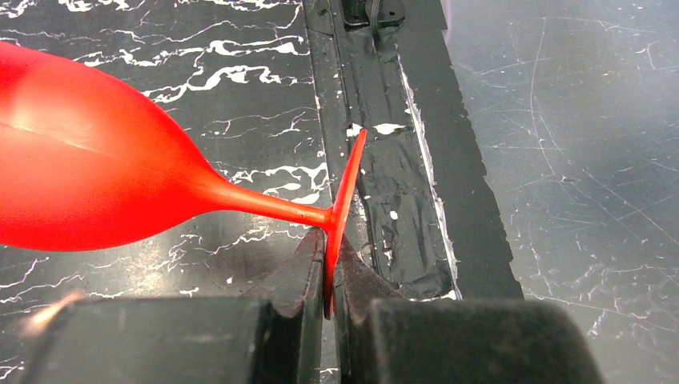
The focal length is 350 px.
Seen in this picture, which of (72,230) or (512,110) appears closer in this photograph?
(72,230)

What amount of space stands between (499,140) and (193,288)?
0.32 m

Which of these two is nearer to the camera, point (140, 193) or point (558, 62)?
point (140, 193)

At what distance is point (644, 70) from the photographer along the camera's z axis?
0.37 metres

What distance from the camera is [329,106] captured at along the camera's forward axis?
0.36 m

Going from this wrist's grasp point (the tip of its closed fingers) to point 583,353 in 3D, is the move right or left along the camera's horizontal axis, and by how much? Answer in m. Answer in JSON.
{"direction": "right", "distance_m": 0.025}

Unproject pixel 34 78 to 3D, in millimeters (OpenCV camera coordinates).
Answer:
(-101, -40, 115)

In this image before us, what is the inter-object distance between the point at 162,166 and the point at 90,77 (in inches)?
1.64

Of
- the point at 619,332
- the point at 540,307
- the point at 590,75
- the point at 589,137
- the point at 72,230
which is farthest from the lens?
the point at 590,75

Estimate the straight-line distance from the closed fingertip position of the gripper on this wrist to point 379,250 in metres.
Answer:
0.17

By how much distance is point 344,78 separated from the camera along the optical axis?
0.37m

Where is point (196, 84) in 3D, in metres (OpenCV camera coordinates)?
(-0.145, -0.118, 0.365)

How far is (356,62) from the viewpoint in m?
0.38

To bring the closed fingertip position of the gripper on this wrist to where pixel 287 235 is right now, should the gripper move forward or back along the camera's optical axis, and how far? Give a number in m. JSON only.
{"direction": "forward", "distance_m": 0.159}

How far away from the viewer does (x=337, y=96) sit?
364 mm

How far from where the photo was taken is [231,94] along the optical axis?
36.0cm

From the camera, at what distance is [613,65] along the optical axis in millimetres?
369

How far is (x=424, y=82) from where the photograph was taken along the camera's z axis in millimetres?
362

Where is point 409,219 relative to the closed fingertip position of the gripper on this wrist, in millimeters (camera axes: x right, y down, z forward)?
(72, 4, 165)

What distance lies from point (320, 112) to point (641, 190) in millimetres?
315

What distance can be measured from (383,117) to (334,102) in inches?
2.12

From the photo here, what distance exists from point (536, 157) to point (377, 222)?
0.555ft

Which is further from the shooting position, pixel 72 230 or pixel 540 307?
pixel 72 230

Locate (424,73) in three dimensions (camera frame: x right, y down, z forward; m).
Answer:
(0.097, -0.130, 0.366)

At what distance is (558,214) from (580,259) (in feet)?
0.14

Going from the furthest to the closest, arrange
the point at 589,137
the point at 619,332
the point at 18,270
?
the point at 589,137
the point at 18,270
the point at 619,332

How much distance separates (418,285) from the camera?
0.967 ft
